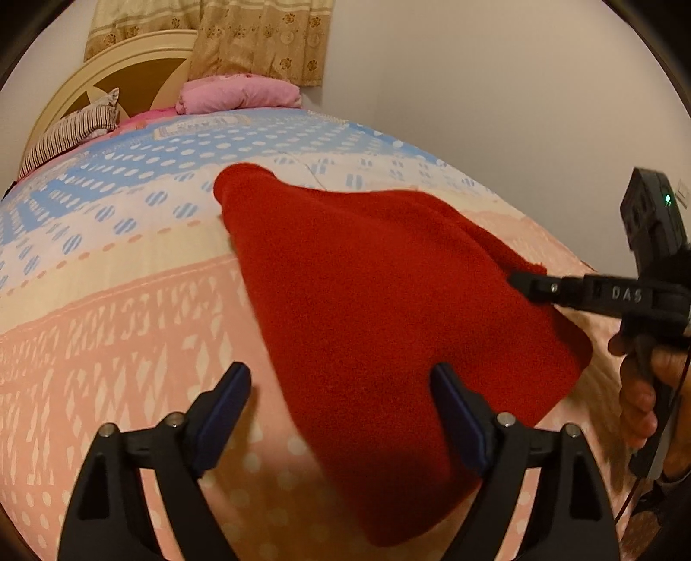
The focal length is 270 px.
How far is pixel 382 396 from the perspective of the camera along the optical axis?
10.1 cm

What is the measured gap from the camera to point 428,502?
76 mm

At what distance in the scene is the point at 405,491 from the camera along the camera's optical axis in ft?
0.259

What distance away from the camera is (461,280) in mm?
150

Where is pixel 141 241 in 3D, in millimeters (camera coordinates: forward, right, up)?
(198, -188, 52)

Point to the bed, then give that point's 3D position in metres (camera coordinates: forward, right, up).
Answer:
(129,324), at (0.138, -0.142, -0.020)

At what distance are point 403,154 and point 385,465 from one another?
593 millimetres

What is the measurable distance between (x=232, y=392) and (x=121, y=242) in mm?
219

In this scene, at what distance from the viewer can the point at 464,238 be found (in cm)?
17.7

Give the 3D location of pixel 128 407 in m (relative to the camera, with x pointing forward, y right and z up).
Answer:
(0.101, -0.115, -0.062)

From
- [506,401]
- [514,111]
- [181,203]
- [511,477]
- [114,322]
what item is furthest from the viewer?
[514,111]

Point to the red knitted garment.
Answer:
(389, 337)

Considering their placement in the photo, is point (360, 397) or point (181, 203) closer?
point (360, 397)

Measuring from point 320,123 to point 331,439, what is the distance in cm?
81.3

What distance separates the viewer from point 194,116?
2.348 ft

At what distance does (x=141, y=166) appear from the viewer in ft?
1.113

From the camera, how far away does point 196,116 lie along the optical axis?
2.362 feet

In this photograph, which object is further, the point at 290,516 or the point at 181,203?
the point at 181,203

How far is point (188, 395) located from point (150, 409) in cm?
2.5
